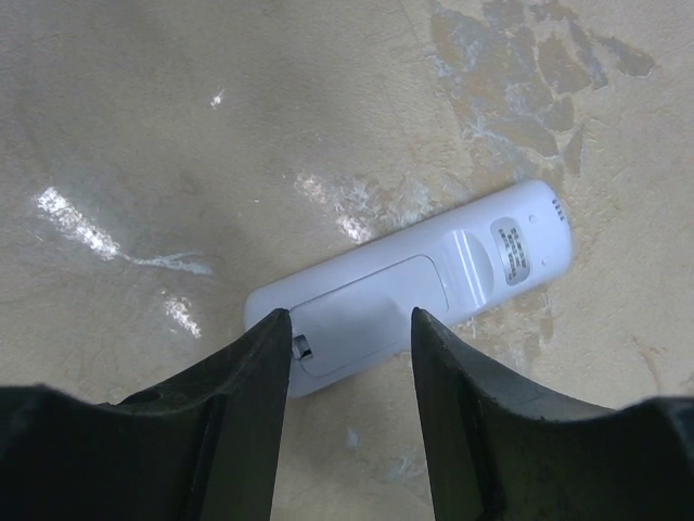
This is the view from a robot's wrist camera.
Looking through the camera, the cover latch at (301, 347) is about 15.4 cm away.
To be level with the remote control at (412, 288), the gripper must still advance 1.6 cm.
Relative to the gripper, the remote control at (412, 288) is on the right.
